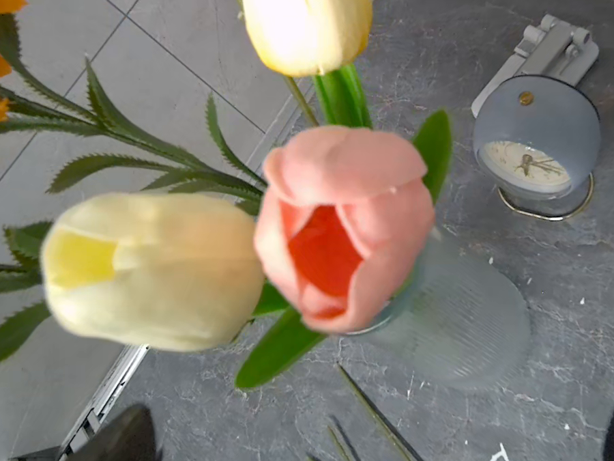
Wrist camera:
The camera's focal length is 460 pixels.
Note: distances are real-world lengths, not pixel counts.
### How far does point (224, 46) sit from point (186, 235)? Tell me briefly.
Straight-line distance, point (186, 235) to point (224, 46): 49.0 cm.

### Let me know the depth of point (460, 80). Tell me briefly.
Looking through the camera, point (460, 80) is about 42.4 cm away.

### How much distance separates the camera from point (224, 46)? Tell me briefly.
From the lens, point (224, 46) is about 53.6 cm away.

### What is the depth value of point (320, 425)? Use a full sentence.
Seen from the camera, point (320, 425) lies at a depth of 40.5 cm.

